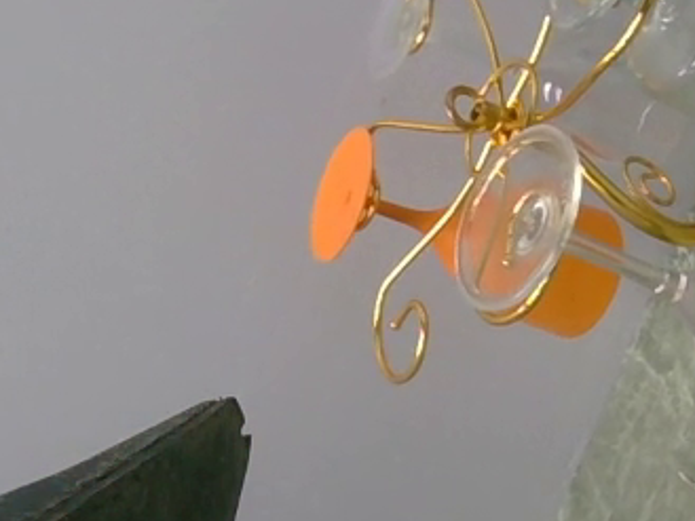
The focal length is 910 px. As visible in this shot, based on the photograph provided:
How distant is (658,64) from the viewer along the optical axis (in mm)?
324

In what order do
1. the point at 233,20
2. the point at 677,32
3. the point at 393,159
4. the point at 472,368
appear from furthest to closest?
the point at 472,368 → the point at 393,159 → the point at 233,20 → the point at 677,32

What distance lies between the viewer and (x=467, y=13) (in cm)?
66.3

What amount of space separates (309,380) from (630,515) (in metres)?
0.281

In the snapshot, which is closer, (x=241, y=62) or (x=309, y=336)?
(x=241, y=62)

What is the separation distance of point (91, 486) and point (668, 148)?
0.695 m

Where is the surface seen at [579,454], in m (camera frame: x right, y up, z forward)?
(0.208, -0.175, 0.792)

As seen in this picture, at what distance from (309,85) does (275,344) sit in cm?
18.9

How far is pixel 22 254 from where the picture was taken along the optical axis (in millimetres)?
629

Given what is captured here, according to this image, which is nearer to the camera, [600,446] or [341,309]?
[341,309]

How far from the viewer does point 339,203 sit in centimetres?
51.0

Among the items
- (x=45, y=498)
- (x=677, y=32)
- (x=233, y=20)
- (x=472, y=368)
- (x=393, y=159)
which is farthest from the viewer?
(x=472, y=368)

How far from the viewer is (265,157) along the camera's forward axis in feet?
2.145

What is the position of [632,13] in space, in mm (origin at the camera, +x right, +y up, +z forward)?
(100, 87, 312)

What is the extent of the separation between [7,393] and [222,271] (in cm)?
15.8

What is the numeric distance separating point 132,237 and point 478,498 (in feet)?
1.184

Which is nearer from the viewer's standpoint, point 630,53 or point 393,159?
point 630,53

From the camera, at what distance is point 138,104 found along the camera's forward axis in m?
0.625

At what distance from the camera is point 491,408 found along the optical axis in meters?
0.758

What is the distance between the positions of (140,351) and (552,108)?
39.0cm

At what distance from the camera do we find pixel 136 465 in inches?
4.62

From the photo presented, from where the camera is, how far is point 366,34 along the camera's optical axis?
649mm

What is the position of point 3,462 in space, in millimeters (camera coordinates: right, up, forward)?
(-225, -137, 661)
